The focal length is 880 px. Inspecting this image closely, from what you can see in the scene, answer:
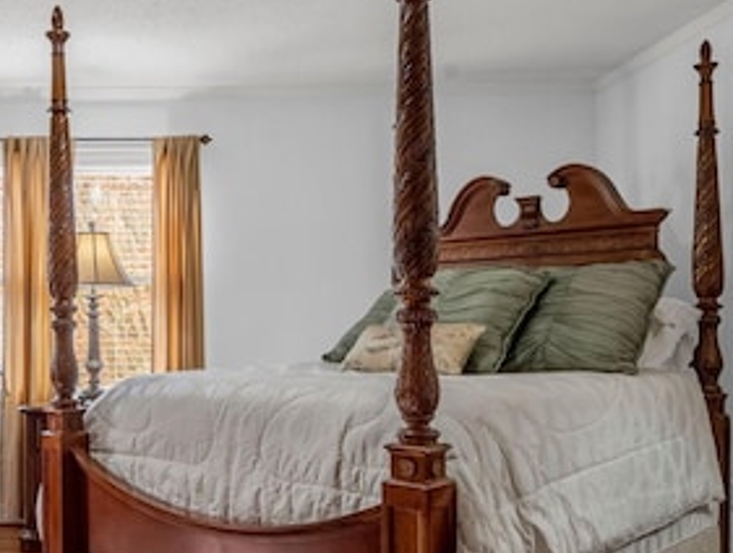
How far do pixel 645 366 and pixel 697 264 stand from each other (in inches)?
18.6

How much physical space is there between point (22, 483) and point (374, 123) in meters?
2.78

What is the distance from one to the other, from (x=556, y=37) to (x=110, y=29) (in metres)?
2.08

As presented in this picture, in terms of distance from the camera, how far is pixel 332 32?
13.6 ft

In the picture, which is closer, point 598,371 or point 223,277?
point 598,371

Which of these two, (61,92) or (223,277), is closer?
(61,92)

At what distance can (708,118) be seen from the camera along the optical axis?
3.95m

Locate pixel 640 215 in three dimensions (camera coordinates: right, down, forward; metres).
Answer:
(1.13, -0.25, 4.10)

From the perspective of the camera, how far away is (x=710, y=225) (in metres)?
3.87

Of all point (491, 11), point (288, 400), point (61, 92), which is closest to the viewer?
point (288, 400)

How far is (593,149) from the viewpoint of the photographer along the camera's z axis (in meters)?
5.26

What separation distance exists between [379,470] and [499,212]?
2.97 m

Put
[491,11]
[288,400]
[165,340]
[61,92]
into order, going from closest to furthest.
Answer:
[288,400]
[61,92]
[491,11]
[165,340]

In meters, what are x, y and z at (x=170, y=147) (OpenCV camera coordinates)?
(-1.08, -0.71, 4.80)

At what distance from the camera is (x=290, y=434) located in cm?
244

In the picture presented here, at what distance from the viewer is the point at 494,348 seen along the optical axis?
3.58 m

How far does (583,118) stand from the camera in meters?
5.27

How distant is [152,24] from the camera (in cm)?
387

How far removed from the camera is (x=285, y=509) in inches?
94.9

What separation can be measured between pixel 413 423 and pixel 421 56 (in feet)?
2.85

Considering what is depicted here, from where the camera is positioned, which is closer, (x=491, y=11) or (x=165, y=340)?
(x=491, y=11)

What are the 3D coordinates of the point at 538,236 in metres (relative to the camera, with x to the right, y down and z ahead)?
(0.77, -0.18, 4.37)

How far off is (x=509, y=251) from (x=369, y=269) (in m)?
0.92
